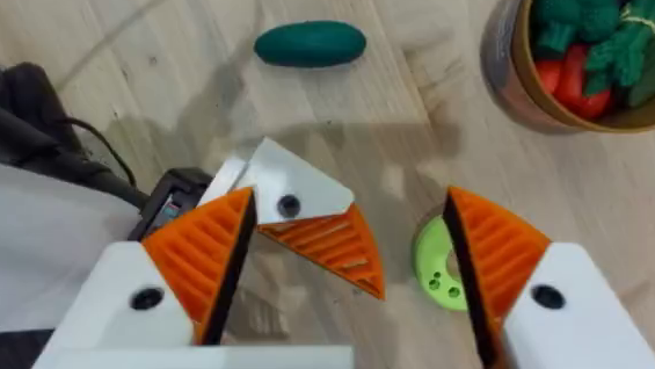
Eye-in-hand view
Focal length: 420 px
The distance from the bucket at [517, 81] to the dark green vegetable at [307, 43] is 0.159 m.
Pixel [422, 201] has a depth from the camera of 0.375 m.
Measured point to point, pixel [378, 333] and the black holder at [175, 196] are 0.266 m apart.
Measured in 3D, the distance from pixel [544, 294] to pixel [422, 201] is 0.262 m.
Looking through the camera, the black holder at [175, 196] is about 0.188 m away.
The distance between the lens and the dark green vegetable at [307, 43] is 0.333 m.
